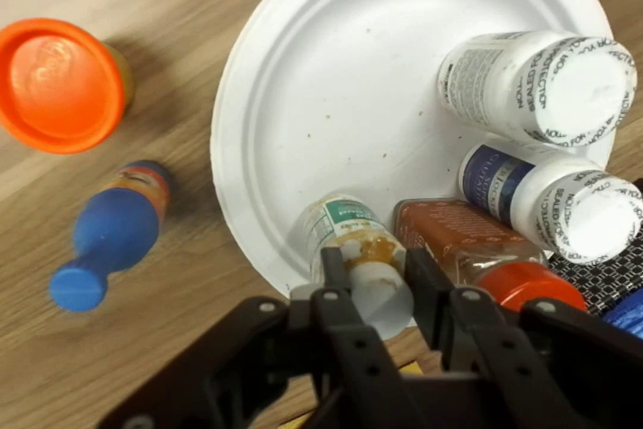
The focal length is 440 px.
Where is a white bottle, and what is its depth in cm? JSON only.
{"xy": [539, 85], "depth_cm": 16.1}
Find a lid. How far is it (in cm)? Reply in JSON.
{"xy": [52, 82], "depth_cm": 17.2}
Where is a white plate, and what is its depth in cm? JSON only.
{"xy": [333, 123], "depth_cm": 23.9}
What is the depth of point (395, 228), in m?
0.264
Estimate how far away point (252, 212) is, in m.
0.232
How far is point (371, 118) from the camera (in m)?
0.241
